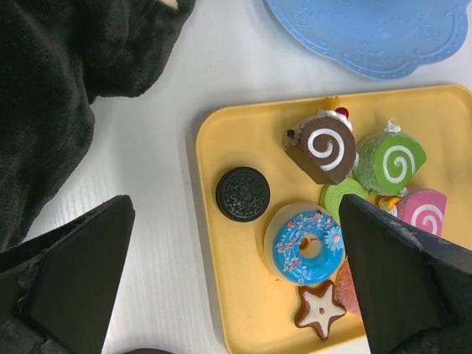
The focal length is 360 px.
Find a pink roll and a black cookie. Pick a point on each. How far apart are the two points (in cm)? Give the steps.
Pink roll: pixel (424, 211), depth ~ 32.5 cm
Black cookie: pixel (244, 194), depth ~ 30.2 cm
Offset in the image plane ~ 16.4 cm
Depth offset = 32.5 - 30.2 = 2.3 cm
Distance = sqrt(offset in the image plane**2 + depth offset**2) = sqrt(16.4**2 + 2.3**2) = 16.6 cm
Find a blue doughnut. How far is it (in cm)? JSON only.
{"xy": [303, 242], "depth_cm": 30.3}
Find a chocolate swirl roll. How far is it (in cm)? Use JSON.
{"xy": [324, 146], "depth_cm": 30.2}
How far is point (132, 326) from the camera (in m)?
0.282
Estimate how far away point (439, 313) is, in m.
0.079
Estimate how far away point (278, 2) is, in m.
0.328
